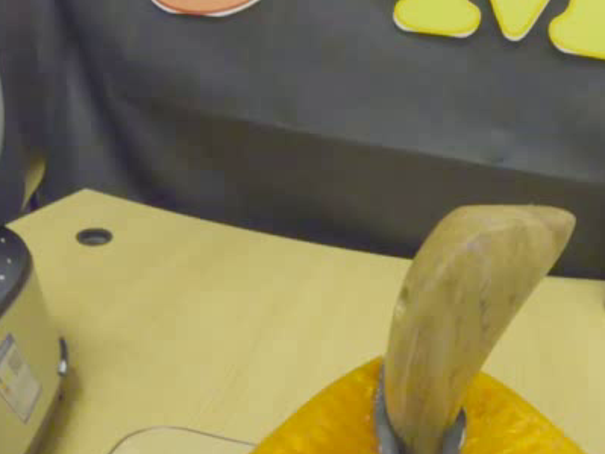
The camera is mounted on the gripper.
Query: What depth does the camera see the spot at (273, 284) at?
Result: Approximately 62.9 cm.
Query: Let me know the depth of the spot at (187, 43).
Result: Approximately 77.2 cm.
Query: How far is the spot at (73, 281) to the spot at (187, 43)?
Result: Approximately 46.9 cm.
Query: How far from the camera would you say the spot at (537, 378) is?
Result: Approximately 43.7 cm.
Query: Camera-to-spot at (366, 181) range?
Result: Approximately 71.7 cm.
Query: Give the range difference of the spot at (73, 281) relative to the spot at (517, 438).
Result: Approximately 49.1 cm.
Query: How far away does the spot at (252, 152) sit from the point where this was shot?
Result: Approximately 78.6 cm.
